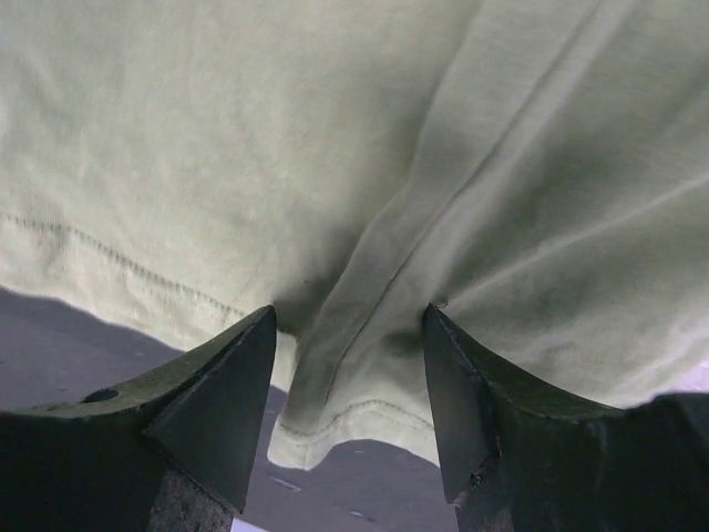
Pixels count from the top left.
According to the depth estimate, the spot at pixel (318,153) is 127 millimeters from the camera.
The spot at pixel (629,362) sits 139 millimeters from the camera.
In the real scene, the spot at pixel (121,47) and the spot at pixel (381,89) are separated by 72 millimeters, point to point.
